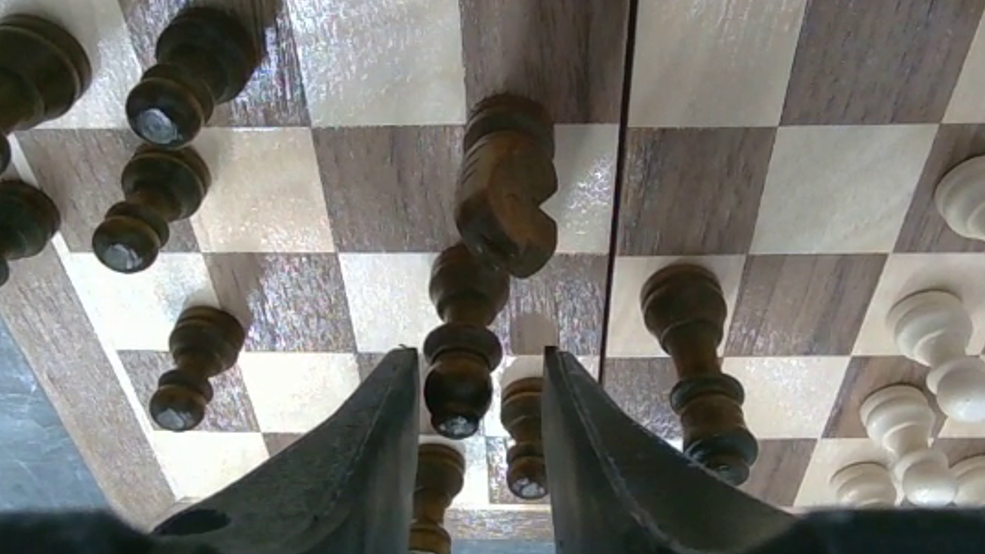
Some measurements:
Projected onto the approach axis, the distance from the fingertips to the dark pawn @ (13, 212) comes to 2.9 cm.
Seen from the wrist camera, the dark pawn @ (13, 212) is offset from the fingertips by 9.3 cm to the left.
